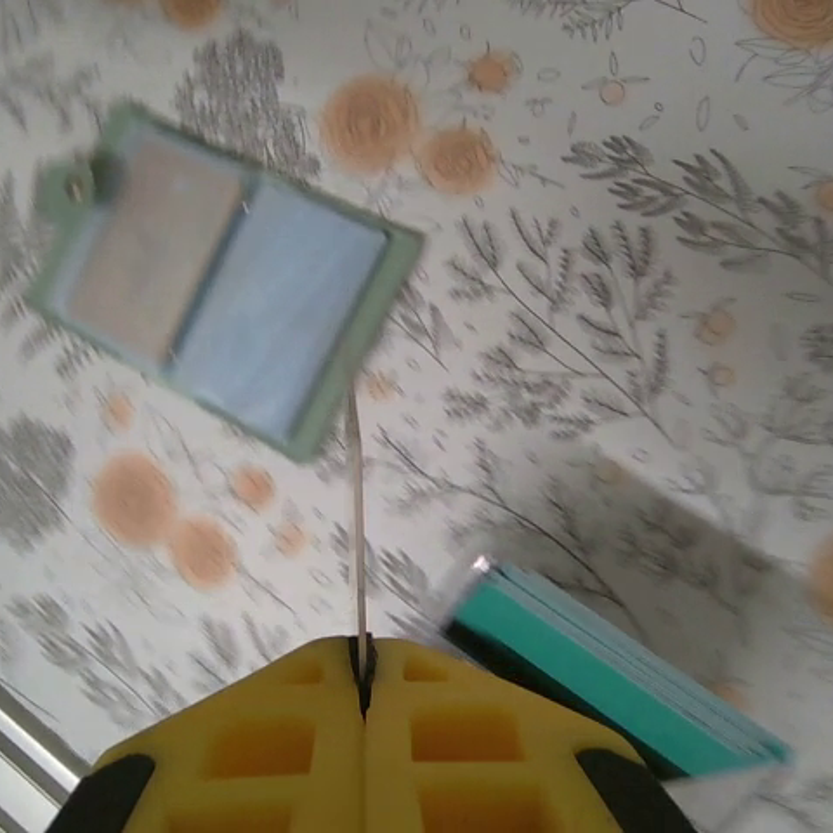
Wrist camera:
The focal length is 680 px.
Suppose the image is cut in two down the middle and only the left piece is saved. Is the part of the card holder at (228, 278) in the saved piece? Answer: yes
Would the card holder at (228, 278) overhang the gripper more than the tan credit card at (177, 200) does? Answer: yes
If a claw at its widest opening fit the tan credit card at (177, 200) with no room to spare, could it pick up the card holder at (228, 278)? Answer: no
